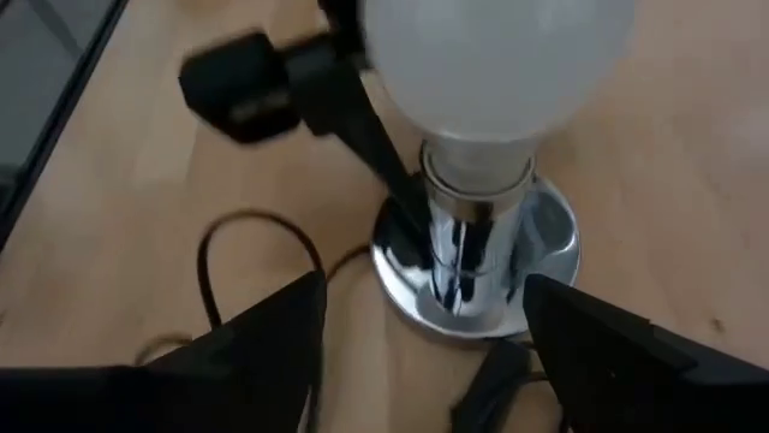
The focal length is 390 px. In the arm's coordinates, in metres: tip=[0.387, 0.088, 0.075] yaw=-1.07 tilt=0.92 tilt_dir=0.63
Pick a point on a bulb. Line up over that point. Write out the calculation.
Bulb: pixel (493, 60)
Going straight down, the gripper lands at: (442, 352)
Error right in the picture ~ 0.019 m
Error up in the picture ~ 0.028 m
Picture right, in the arm's axes = (cos(yaw), sin(yaw)) = (cos(-1.07), sin(-1.07)) = (0.480, -0.877)
Picture up, in the arm's axes = (-sin(yaw), cos(yaw)) = (0.877, 0.480)
Move = error right * picture right + error up * picture up = 0.019 * (0.480, -0.877) + 0.028 * (0.877, 0.480) = (0.034, -0.003) m
New position = tip + move = (0.387, 0.088) + (0.034, -0.003) = (0.421, 0.085) m
Length of the move = sqrt(0.034**2 + (-0.003)**2) = 0.034 m
Lined up to begin with (within 0.02 m)? 0.034 >= 0.02, so no
